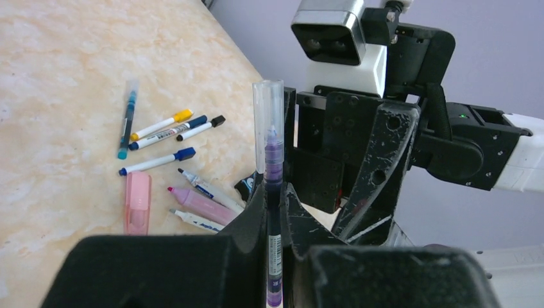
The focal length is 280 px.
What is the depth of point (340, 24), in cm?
15.3
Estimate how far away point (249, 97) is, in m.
0.596
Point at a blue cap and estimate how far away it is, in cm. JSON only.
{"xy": [184, 154], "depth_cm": 37.9}
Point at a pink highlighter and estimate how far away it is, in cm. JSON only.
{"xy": [138, 179], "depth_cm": 31.5}
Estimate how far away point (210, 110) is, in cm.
48.7
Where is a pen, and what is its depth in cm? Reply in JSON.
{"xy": [133, 83], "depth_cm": 41.0}
